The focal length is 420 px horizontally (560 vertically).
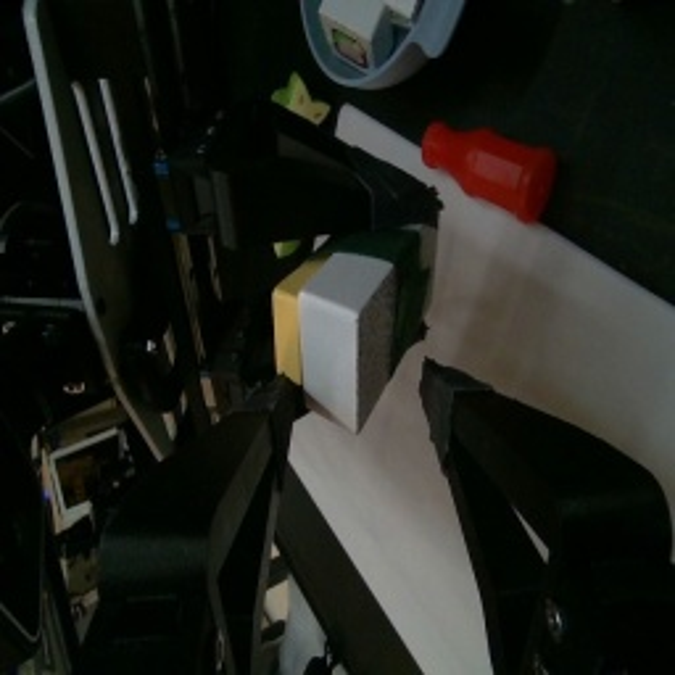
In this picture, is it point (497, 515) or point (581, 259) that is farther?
point (581, 259)

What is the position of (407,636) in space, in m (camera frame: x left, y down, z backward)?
(-0.056, 0.186, -0.338)

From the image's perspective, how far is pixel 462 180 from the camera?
237mm

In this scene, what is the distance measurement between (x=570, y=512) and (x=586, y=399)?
0.173m

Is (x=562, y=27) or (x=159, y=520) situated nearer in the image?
(x=159, y=520)

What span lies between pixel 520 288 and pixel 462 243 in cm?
4.3

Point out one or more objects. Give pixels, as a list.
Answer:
- dark seaweed band [383, 246]

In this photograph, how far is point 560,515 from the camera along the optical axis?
73 mm

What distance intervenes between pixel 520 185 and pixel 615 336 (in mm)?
74

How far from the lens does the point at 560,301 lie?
224 mm

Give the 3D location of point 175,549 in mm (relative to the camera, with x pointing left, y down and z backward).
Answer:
(28, 27, -70)

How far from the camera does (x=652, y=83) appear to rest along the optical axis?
7.30 inches

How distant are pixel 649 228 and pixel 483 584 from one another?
16.1 centimetres

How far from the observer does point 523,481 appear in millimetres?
86

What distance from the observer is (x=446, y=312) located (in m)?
0.278

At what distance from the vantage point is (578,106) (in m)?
0.208

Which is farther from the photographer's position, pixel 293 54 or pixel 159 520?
pixel 293 54

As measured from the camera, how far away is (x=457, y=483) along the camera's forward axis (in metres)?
0.122
